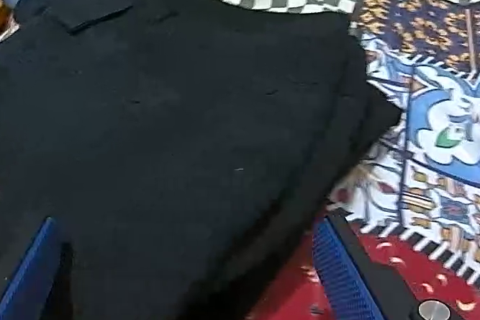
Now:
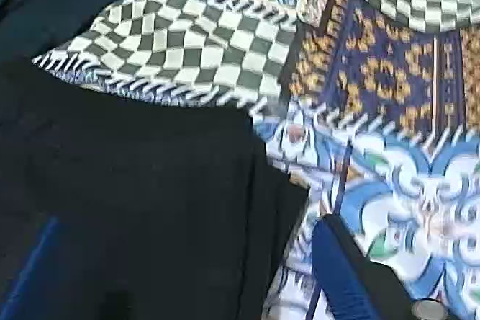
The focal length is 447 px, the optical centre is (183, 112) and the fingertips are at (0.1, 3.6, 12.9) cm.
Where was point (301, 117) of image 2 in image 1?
[373, 44]
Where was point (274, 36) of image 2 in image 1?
out of view
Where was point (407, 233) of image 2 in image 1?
[466, 126]
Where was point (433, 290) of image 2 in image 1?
out of view
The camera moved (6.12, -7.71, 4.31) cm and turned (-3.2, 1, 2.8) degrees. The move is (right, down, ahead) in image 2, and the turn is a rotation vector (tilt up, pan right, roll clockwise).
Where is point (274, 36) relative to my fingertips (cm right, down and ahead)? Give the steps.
Same point in image 1: out of view, so can't triangulate
Depth ≈ 32.4 cm
Right of the camera = (x - centre x) · depth / focal length = (274 - 183) · 32.4 / 447 = 6.6 cm
Down from the camera = (y - centre y) · depth / focal length = (36 - 112) · 32.4 / 447 = -5.5 cm
Offset = (right, down, depth) - fingertips = (6.6, -5.5, 32.4) - (0.1, 3.6, 12.9) = (6.5, -9.1, 19.5) cm
Would closing now pinch that exact spot? no
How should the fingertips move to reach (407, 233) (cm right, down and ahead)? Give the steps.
Same point in image 1: (466, 126)
Lens distortion: too large to triangulate
Depth ≈ 20.9 cm
Right of the camera ≈ 11.9 cm
Down from the camera ≈ 6.4 cm
Offset = (right, down, depth) - fingertips = (11.9, 6.4, 20.9) - (0.1, 3.6, 12.9) = (11.8, 2.8, 8.0) cm
Would closing now pinch that exact spot? no
